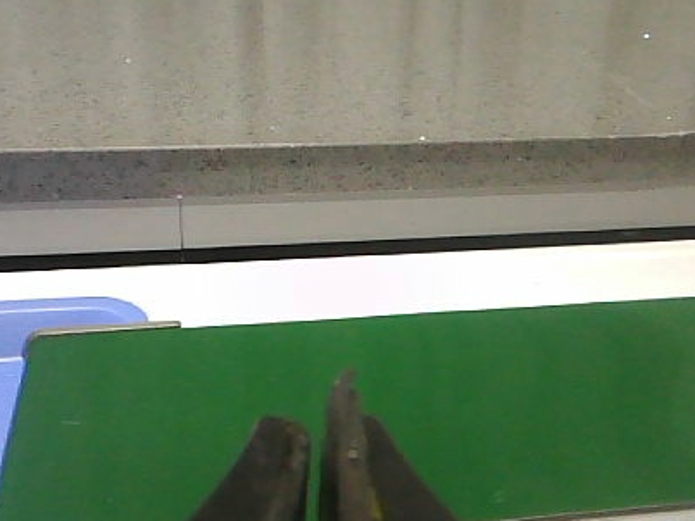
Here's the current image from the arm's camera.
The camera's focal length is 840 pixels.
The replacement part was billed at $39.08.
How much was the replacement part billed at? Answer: $39.08
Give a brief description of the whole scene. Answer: A flat green surface stretches across the lower part of the view, with part of a blue object at its left and dark gripper fingers in front of it. Behind it are a white strip, a thin black band and a pale ledge. A speckled grey surface fills the top of the photo.
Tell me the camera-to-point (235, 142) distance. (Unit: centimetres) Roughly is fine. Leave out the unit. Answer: 60
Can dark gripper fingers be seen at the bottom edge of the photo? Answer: Yes, dark, blurry gripper fingers poke up from the bottom edge.
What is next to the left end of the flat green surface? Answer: A blue object with a rounded corner is next to it.
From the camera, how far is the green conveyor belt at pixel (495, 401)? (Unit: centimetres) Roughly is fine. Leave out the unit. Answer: 41
